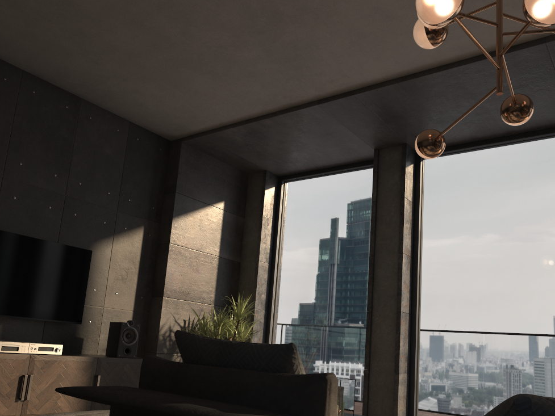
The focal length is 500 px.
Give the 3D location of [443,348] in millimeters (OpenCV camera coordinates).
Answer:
(1655, 1396, 4881)

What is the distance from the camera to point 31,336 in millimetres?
4428

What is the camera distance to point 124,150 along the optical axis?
216 inches

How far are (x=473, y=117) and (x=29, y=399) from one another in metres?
4.55

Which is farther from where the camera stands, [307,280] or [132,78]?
[307,280]

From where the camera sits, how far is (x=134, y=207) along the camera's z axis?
550cm

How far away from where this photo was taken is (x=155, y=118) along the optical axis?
547 centimetres

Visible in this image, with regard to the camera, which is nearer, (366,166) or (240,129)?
(240,129)

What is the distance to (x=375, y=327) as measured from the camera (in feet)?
16.7

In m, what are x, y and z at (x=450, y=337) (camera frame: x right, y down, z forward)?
(1.72, 1.28, 4.87)

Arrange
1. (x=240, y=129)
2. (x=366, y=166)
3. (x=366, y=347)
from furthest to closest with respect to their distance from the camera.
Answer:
1. (x=366, y=166)
2. (x=240, y=129)
3. (x=366, y=347)

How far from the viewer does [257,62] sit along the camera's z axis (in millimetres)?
4286

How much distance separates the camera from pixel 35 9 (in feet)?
12.6

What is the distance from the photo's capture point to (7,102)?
4558 mm

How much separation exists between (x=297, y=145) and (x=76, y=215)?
2448mm

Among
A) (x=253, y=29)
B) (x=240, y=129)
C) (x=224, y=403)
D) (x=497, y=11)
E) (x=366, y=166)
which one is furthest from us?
(x=366, y=166)

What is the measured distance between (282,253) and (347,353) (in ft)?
5.17

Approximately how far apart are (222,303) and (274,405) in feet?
16.1

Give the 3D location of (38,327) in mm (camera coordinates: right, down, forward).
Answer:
(-2165, 1086, 4490)

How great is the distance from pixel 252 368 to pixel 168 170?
184 inches

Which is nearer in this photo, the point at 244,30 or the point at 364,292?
the point at 244,30

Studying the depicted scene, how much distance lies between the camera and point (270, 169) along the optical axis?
655 cm

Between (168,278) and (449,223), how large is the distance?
3.06 metres
